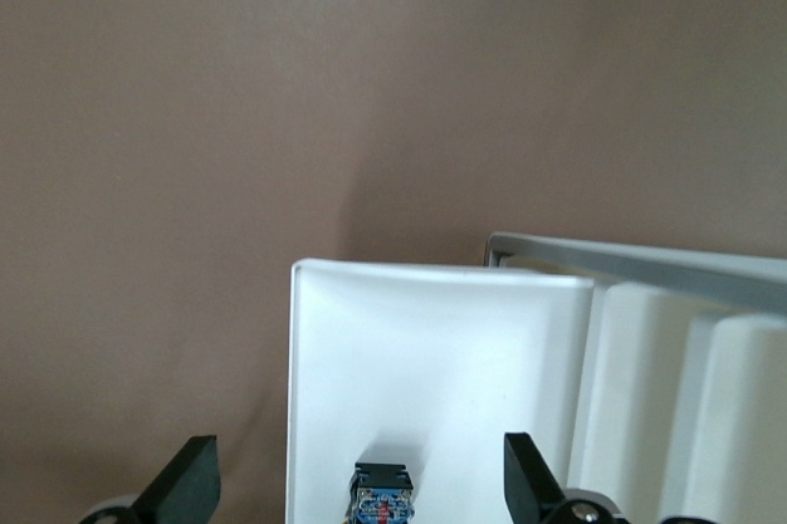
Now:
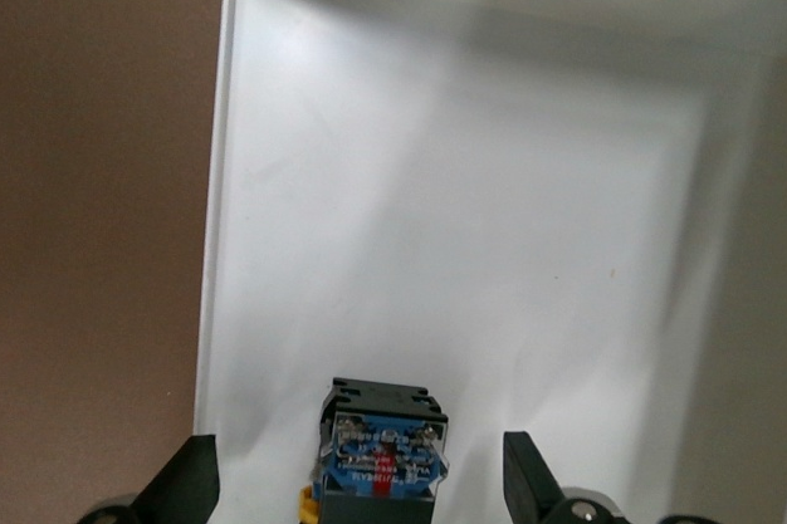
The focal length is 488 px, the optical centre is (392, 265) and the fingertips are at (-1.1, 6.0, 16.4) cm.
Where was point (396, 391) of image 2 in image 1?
[388, 470]
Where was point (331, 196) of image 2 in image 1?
[351, 373]
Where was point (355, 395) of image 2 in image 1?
[367, 475]
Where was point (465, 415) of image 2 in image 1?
[425, 482]
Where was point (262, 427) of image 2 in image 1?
[320, 493]
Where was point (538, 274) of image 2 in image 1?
[463, 401]
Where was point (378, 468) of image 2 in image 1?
[380, 513]
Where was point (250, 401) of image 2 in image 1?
[313, 479]
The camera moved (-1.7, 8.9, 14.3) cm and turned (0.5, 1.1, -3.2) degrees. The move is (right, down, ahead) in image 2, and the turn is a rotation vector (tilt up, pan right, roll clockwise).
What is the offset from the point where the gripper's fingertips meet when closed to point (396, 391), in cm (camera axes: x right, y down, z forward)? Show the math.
Match in image 1: (388, 470)
Lens distortion: small
Corrected for the turn = (388, 470) rotated by (-0.5, -1.1, 3.2) degrees = (367, 474)
Disparity in y = 474 - 391 = 83 px
Pixels from centre = 474 - 265 = 209 px
Depth = (focal length * move down - pixels from centre * move ahead) / disparity = (488 * 8.9 - 209 * 14.3) / 83 = (4343.2 - 2988.7) / 83 = 1354.5 / 83 = 16.3 cm
Right of the camera = (x - centre x) * depth / focal length = (396 - 392) * 16.3 / 488 = 0.1 cm
Down from the camera = (y - centre y) * depth / focal length = (391 - 265) * 16.3 / 488 = 4.2 cm
From the fingertips = (right, down, depth) - fingertips = (0.1, 4.2, 16.3) - (-1.1, 6.0, 16.4) = (1.2, -1.8, -0.1) cm
Would the fingertips close on that exact spot? maybe
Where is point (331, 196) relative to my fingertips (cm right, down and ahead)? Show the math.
Match in image 1: (351, 373)
Lens distortion: small
Corrected for the turn = (351, 373) rotated by (-0.5, -1.1, 3.2) degrees = (335, 375)
Disparity in y = 375 - 196 = 179 px
Pixels from centre = 375 - 265 = 110 px
Depth = (focal length * move down - pixels from centre * move ahead) / disparity = (488 * 8.9 - 110 * 14.3) / 179 = (4343.2 - 1573) / 179 = 2770.2 / 179 = 15.5 cm
Right of the camera = (x - centre x) * depth / focal length = (331 - 392) * 15.5 / 488 = -1.9 cm
Down from the camera = (y - centre y) * depth / focal length = (196 - 265) * 15.5 / 488 = -2.2 cm
From the fingertips = (right, down, depth) - fingertips = (-1.9, -2.2, 15.5) - (-1.1, 6.0, 16.4) = (-0.8, -8.2, -0.9) cm
Would the fingertips close on that exact spot? no
